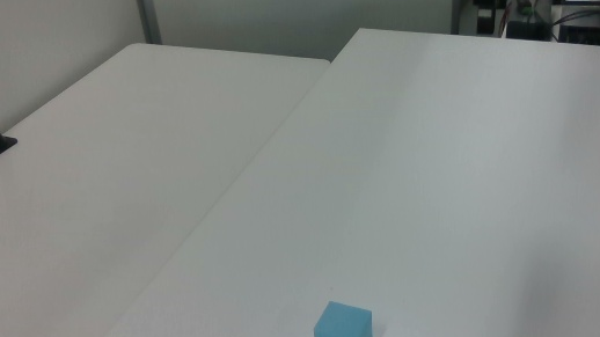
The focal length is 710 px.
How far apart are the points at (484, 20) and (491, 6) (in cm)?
3.3
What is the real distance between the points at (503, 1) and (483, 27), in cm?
9.8
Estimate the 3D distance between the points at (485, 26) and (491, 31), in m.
0.01
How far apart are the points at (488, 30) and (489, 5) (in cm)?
4.4
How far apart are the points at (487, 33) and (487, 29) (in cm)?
1.0
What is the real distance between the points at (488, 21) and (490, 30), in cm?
1.7
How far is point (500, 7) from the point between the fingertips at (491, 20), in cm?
4.4
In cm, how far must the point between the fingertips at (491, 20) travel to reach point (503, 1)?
4.5
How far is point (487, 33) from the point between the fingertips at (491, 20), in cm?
4.9
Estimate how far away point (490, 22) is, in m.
0.91
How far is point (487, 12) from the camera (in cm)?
90.1
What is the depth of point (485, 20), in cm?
90.8
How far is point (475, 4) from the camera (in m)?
0.88
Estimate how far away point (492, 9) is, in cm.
90.4
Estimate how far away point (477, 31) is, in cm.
92.8
